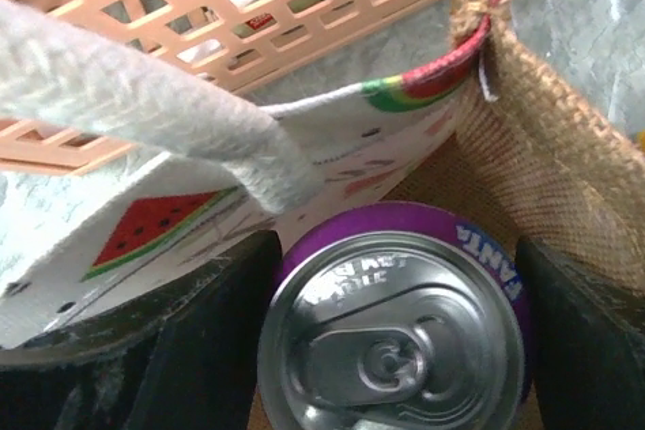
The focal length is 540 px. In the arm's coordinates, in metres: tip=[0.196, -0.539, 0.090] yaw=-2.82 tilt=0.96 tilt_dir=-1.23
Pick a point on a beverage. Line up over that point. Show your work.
Beverage: at (392, 376)
Where the gripper would land: (405, 246)
Error right in the image ≈ -0.002 m
Error up in the image ≈ -0.024 m
Image right, in the arm's axes = (cos(yaw), sin(yaw)) = (cos(-2.82), sin(-2.82)) = (-0.949, -0.316)
Image up, in the arm's axes = (-sin(yaw), cos(yaw)) = (0.316, -0.949)
Move = error right * image right + error up * image up = -0.002 * (-0.949, -0.316) + (-0.024) * (0.316, -0.949) = (-0.006, 0.023) m
Target = tip + move = (0.196, -0.539) + (-0.006, 0.023) = (0.190, -0.516) m
Length of the move = sqrt((-0.006)^2 + 0.023^2) = 0.024 m
Lined up already (within 0.02 m)? 0.024 >= 0.02, so no
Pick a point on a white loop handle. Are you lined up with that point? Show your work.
White loop handle: at (38, 67)
Where the gripper would land: (405, 246)
Error right in the image ≈ -0.028 m
Error up in the image ≈ 0.019 m
Image right, in the arm's axes = (cos(yaw), sin(yaw)) = (cos(-2.82), sin(-2.82)) = (-0.949, -0.316)
Image up, in the arm's axes = (-sin(yaw), cos(yaw)) = (0.316, -0.949)
Move = error right * image right + error up * image up = -0.028 * (-0.949, -0.316) + 0.019 * (0.316, -0.949) = (0.033, -0.009) m
Target = tip + move = (0.196, -0.539) + (0.033, -0.009) = (0.229, -0.548) m
Length of the move = sqrt(0.033^2 + (-0.009)^2) = 0.034 m
Lined up (within 0.02 m)? 0.034 >= 0.02, so no
